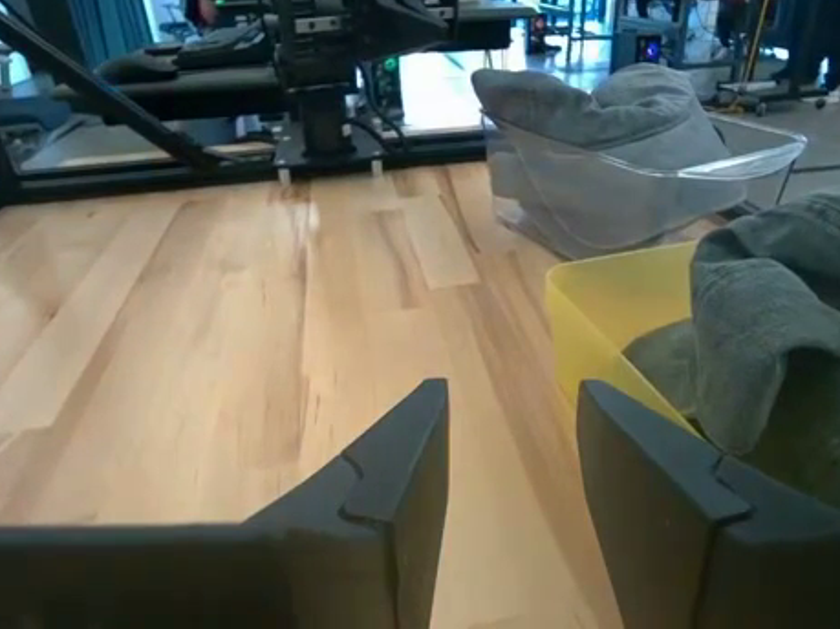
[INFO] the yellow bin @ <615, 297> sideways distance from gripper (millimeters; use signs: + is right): +80
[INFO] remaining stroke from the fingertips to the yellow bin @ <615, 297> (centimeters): 23.7
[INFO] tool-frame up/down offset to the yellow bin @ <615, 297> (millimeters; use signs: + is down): +65
